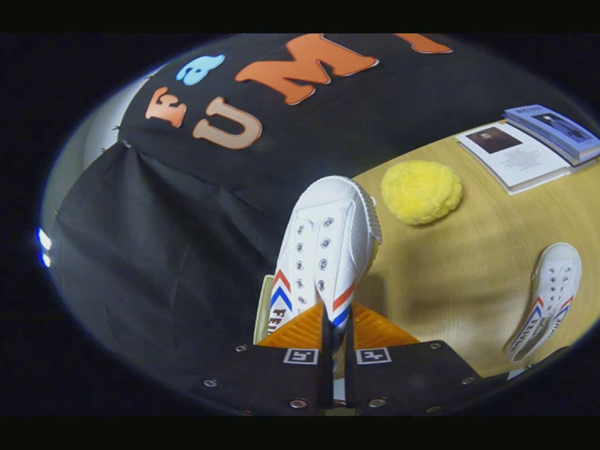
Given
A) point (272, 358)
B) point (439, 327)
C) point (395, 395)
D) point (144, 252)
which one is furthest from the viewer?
point (144, 252)

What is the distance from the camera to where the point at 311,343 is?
86mm

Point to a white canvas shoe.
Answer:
(328,250)

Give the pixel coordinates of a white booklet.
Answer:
(514, 157)

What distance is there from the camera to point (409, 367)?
0.054 m

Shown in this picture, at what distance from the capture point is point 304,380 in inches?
2.23

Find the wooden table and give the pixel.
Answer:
(495, 300)

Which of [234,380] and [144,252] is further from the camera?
[144,252]

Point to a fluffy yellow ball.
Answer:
(421, 191)

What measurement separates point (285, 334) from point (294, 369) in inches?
1.33

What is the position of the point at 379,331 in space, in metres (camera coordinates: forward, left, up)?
(0.091, -0.043, -0.058)

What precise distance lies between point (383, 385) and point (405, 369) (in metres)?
0.013

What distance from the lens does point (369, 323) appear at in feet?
0.330

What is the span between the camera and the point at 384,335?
8.6cm

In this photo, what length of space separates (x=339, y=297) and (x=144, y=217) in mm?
757

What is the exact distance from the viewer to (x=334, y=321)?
0.366 ft

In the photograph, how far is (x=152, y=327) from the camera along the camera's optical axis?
479 mm

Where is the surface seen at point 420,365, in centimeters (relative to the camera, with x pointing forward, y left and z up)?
(5.3, -4.9, -5.6)

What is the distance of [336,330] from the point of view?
11.1 centimetres

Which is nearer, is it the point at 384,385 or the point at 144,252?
the point at 384,385
